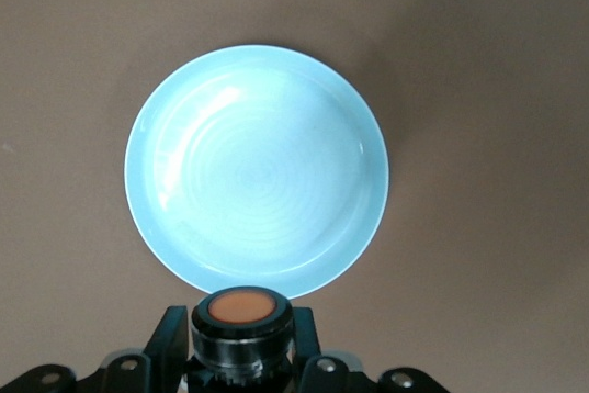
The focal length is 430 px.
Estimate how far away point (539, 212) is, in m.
0.31
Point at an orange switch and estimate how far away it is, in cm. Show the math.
Pixel: (242, 310)
Edges: (208, 306), (276, 306)
Apparent span = 276 − 208 = 68 px
Real span ≈ 2.3 cm
Distance from the camera = focal length × real span / apparent span = 430 × 2.3 / 68 = 14.5 cm
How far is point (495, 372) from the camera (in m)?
0.35
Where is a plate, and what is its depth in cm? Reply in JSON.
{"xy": [256, 169], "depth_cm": 30.9}
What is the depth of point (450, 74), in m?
0.29
